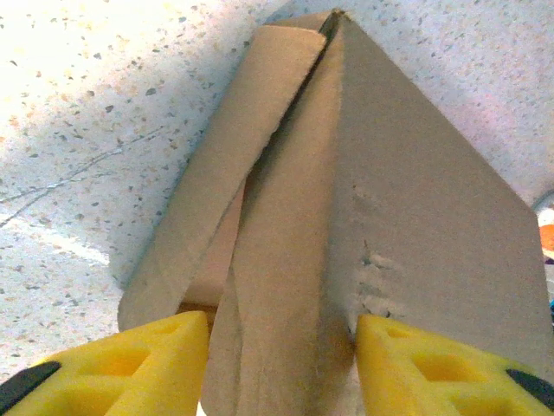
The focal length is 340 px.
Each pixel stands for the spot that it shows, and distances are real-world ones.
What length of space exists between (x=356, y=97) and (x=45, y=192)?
0.450 ft

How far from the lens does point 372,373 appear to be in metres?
0.076

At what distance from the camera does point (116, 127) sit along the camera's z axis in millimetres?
148

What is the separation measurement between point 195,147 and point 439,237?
124mm

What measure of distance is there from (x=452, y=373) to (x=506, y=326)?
159mm

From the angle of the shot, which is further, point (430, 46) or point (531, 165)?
point (531, 165)

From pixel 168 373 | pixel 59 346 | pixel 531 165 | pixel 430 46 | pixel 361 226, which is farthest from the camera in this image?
pixel 531 165

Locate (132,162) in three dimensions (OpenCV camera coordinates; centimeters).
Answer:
(-6.8, -2.1, 15.8)

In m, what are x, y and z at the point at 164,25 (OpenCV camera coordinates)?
(-0.047, -0.075, 0.138)

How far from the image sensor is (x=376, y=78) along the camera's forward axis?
0.138 metres

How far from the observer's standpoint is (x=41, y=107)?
0.132 m

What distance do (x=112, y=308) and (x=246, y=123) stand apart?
134 millimetres

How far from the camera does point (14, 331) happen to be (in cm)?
17.0

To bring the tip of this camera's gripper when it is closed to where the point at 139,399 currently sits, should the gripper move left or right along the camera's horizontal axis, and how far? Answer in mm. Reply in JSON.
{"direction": "left", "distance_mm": 23}

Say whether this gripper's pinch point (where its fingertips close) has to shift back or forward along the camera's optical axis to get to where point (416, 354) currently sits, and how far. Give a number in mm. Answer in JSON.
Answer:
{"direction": "back", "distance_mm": 24}

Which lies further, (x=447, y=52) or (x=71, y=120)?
(x=447, y=52)

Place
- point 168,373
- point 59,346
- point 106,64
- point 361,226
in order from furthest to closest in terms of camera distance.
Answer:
point 59,346
point 106,64
point 361,226
point 168,373

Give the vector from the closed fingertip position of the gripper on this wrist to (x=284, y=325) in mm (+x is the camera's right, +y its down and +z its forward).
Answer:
(1, -1, 2)

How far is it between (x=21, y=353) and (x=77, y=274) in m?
0.055

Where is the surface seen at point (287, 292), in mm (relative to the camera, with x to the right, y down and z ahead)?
(3, 25, 99)

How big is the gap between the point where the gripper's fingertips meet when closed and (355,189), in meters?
0.051

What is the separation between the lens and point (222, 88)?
162mm

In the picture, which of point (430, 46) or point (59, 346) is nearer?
point (59, 346)

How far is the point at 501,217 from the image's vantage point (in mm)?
223

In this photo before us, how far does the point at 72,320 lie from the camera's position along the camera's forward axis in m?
0.182

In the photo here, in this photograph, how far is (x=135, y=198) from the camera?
0.547ft

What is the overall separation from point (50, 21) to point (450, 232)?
0.617 feet
